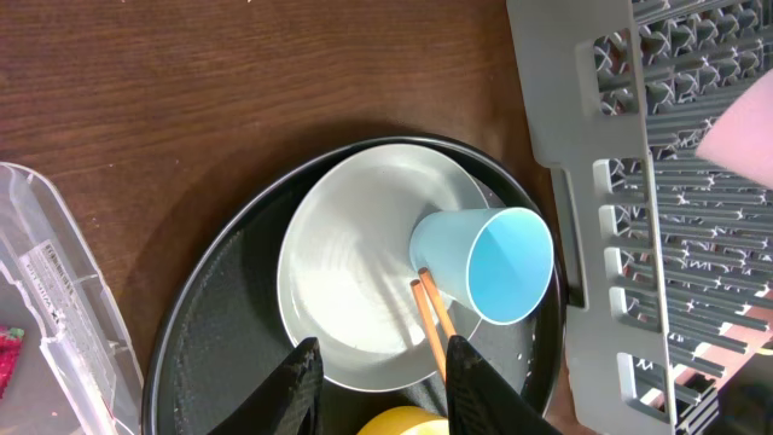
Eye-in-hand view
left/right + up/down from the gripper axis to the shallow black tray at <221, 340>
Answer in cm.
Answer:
left by 10.9 centimeters; down by 11.4 centimeters
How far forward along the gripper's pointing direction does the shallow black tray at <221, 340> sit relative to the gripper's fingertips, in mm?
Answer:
126 millimeters
